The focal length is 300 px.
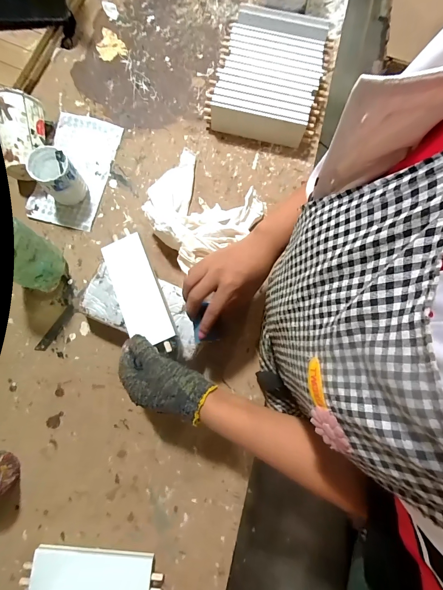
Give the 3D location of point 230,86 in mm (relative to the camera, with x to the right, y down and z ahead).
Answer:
(16, -387, 547)

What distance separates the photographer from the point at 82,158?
0.577 meters

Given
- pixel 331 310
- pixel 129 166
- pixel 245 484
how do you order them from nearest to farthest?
pixel 331 310 → pixel 245 484 → pixel 129 166

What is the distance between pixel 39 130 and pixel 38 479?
1.978 feet

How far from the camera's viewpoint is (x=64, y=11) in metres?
0.619

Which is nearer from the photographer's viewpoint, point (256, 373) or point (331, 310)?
point (331, 310)

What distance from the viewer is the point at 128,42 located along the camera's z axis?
65.8 cm

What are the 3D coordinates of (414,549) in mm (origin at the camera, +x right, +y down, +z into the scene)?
(166, 219, 254)

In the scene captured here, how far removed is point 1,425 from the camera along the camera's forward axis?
487 millimetres

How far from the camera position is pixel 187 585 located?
45.2 centimetres

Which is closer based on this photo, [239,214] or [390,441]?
[390,441]

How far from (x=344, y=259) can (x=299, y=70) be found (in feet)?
1.667

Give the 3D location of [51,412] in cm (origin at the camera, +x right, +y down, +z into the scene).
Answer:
(-28.4, 19.6, 49.3)

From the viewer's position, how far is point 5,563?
0.459m

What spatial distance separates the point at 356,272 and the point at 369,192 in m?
0.064

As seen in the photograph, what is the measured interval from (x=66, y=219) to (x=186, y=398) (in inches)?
16.30

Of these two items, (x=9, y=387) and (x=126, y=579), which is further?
(x=9, y=387)

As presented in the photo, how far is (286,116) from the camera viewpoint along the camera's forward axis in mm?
537

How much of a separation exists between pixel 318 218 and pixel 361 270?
79 millimetres

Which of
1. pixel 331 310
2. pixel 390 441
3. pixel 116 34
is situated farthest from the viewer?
pixel 116 34

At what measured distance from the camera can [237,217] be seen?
0.542 meters

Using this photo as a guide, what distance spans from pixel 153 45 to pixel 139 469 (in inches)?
33.27

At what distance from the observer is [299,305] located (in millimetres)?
292
